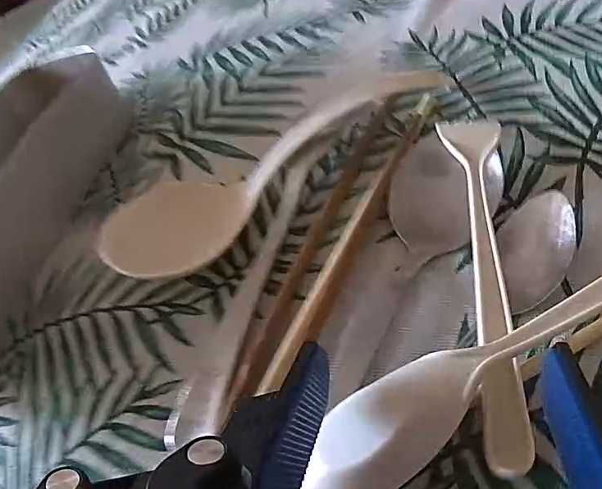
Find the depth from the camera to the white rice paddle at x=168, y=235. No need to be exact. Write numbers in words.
twenty-one centimetres
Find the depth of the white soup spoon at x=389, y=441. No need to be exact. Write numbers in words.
twelve centimetres
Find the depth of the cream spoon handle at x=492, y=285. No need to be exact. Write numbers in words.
fourteen centimetres
